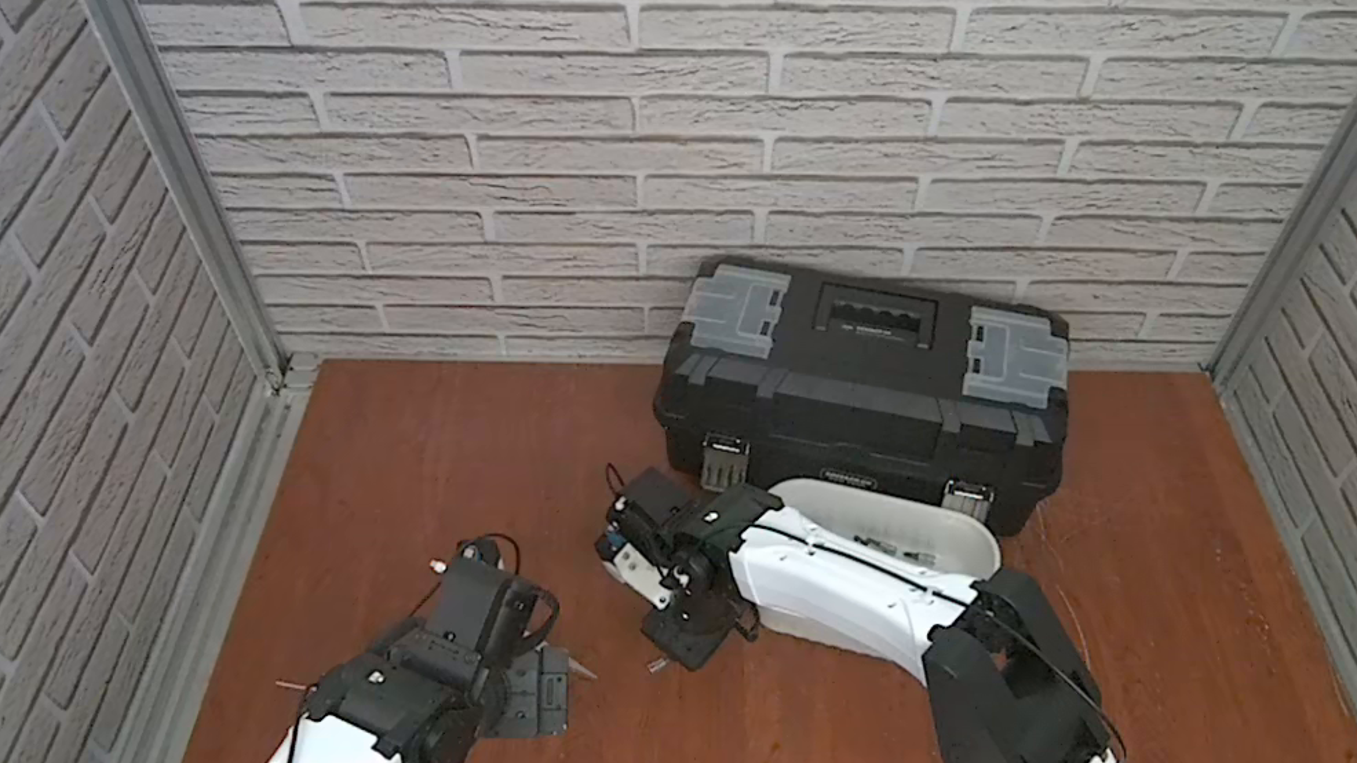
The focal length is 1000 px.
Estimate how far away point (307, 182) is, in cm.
106.7
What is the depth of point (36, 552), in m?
0.82
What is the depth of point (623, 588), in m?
0.91
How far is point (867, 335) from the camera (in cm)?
101.5
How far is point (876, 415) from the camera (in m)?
0.96
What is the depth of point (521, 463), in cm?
113.5
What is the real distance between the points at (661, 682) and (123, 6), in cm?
79.1
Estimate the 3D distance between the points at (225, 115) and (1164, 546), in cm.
107.6
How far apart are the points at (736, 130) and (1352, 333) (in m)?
0.67
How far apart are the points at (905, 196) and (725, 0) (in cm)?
29.3
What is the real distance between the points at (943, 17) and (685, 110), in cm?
26.0
